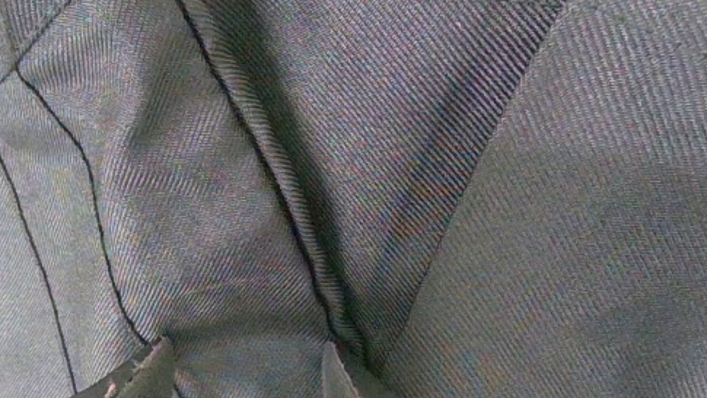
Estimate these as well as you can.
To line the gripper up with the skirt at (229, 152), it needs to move four millimetres to the left.
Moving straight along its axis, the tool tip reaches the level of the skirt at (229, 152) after twenty-nine millimetres.
